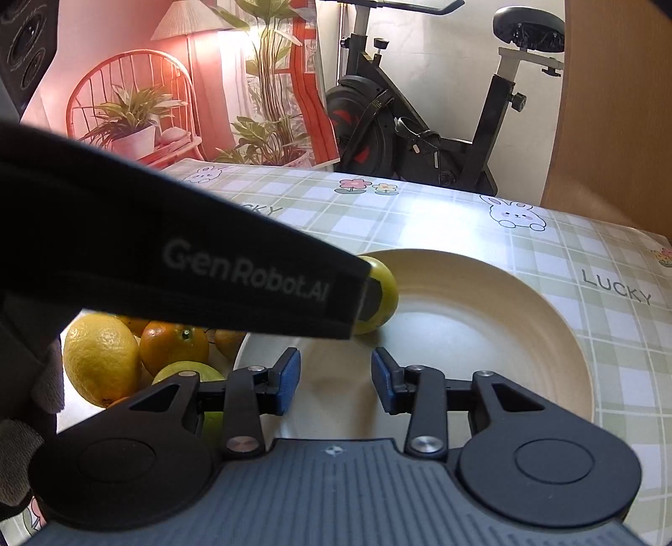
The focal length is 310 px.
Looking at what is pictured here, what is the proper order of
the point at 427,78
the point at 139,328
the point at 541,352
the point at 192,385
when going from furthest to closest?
the point at 427,78 > the point at 139,328 > the point at 541,352 > the point at 192,385

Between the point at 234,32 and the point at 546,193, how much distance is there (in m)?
0.96

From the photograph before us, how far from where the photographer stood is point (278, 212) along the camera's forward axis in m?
0.34

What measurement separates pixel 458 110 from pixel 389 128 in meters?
0.34

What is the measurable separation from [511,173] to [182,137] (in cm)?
118.2

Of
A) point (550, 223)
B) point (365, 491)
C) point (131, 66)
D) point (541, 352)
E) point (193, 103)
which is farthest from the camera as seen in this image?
point (193, 103)

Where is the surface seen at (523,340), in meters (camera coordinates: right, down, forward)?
(0.117, 0.039, 0.166)

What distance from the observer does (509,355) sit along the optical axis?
0.17 metres

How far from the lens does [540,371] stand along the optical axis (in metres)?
0.15

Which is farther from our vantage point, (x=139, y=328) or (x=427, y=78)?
(x=427, y=78)

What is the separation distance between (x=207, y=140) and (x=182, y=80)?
0.23m

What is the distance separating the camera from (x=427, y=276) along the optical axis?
0.21 m

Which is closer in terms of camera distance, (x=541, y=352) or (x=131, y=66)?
(x=541, y=352)

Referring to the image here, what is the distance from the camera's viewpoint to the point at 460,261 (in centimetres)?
20.5

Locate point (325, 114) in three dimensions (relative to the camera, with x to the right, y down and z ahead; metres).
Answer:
(-0.032, -0.621, 1.082)

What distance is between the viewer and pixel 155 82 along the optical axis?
0.65 meters

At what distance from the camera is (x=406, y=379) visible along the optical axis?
0.10 m

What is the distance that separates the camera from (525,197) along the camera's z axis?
104.9cm

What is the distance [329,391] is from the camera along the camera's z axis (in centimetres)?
16.4

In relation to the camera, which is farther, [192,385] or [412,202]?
[412,202]

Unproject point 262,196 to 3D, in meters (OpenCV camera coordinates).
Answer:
(-0.087, -0.099, 0.369)

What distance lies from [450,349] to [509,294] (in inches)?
2.18

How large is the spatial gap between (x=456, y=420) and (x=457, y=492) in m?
0.11
